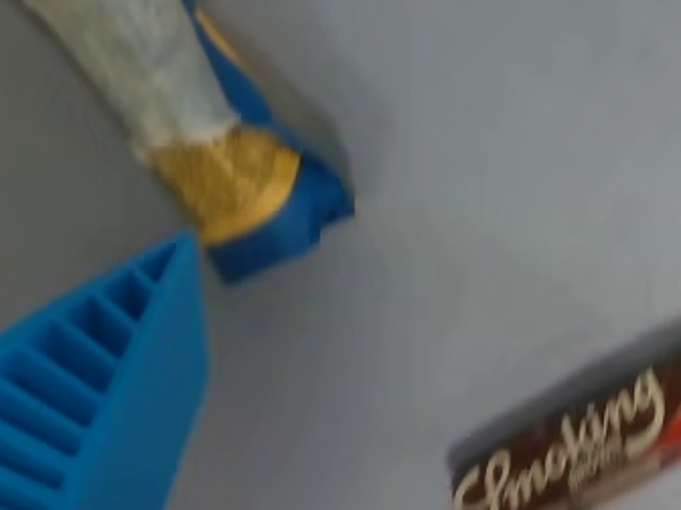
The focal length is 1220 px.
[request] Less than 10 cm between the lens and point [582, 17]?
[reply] no
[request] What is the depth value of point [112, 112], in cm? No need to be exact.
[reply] 26 cm
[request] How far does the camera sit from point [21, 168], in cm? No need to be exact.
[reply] 29 cm
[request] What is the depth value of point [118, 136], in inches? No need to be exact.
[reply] 11 in
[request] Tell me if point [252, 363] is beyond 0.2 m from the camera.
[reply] yes
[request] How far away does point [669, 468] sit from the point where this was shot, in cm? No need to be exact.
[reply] 30 cm
